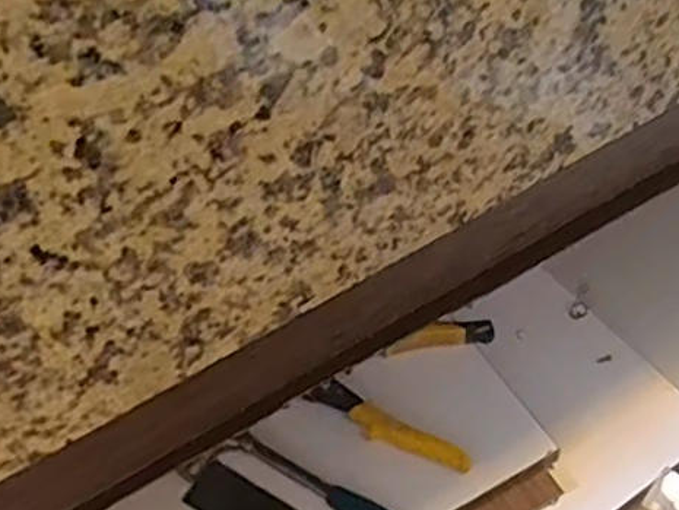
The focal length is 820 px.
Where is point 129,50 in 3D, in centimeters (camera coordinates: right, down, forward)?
(-3.4, -3.3, 13.6)

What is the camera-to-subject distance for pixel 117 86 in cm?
13.9

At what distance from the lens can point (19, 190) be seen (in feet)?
0.46

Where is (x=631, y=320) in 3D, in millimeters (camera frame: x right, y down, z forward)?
(268, 60, 741)

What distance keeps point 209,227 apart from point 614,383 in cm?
66.6

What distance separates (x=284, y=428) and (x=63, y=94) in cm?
57.4

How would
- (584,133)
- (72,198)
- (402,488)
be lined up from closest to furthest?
(72,198)
(584,133)
(402,488)

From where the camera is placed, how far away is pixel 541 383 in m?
0.77

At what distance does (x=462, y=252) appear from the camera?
0.982ft

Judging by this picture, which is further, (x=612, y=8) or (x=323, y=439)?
(x=323, y=439)

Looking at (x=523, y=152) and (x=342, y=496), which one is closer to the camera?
(x=523, y=152)

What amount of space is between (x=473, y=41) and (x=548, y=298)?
2.168 feet

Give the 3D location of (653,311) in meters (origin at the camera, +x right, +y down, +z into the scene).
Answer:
(0.274, 0.050, 0.705)

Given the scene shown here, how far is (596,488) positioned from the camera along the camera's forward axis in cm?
68.2

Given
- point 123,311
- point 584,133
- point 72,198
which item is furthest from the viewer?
point 584,133

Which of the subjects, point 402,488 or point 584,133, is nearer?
point 584,133

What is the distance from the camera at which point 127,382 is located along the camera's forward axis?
0.604 feet

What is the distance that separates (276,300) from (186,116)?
0.06 m

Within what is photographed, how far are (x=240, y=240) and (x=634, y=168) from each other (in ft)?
0.67

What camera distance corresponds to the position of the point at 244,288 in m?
0.19

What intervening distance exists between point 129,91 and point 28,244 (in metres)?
0.03

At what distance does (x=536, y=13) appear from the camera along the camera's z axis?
0.18 m

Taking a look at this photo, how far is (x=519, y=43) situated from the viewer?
187 mm
